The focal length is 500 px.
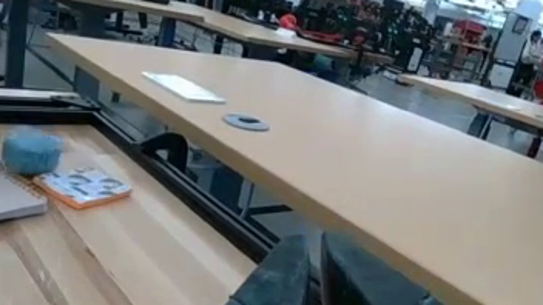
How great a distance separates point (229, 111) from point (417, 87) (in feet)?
6.147

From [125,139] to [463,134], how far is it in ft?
2.672

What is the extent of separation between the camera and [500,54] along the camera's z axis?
4.500m

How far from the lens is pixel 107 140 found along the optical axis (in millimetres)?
717

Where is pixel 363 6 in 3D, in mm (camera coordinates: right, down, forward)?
(665, -1054, 3702)

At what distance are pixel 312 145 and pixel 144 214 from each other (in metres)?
0.318

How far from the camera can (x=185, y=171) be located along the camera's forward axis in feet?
2.236

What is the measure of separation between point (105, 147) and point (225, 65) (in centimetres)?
65.3

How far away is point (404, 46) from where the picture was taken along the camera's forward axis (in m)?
3.688

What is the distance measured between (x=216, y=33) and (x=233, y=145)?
2041 mm

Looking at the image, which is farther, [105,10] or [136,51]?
[105,10]

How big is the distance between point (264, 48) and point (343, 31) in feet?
3.366

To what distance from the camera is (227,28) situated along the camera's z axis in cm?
263.8

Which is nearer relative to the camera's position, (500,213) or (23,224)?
(23,224)

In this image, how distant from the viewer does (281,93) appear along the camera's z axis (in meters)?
1.125

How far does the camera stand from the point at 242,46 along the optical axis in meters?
2.678

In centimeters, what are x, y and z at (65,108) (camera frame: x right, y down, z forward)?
(-32.1, -6.8, 77.5)

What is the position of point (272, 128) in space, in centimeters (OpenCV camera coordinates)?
(0.1, -3.8, 80.8)

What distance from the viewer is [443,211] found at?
2.055 ft

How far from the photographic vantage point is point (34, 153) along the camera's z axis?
1.763 ft

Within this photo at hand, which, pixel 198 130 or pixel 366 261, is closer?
pixel 366 261

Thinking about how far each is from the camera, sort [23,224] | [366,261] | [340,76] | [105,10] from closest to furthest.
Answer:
[366,261]
[23,224]
[105,10]
[340,76]

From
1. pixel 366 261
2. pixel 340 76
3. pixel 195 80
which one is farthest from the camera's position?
pixel 340 76
